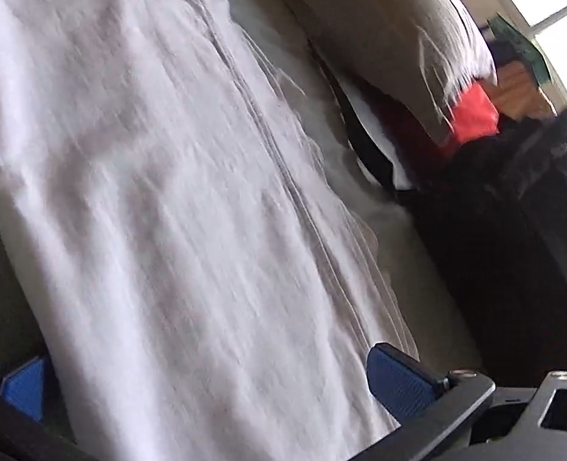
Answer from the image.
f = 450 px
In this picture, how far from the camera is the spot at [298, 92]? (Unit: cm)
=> Roughly 41.3 cm.
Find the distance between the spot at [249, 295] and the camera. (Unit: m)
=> 0.215 m from the camera.
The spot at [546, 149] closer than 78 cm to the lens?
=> Yep
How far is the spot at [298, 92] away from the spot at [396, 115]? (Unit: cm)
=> My estimate is 20.8 cm.
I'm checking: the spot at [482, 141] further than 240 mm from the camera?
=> Yep
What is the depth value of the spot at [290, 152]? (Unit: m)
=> About 0.329 m from the camera.
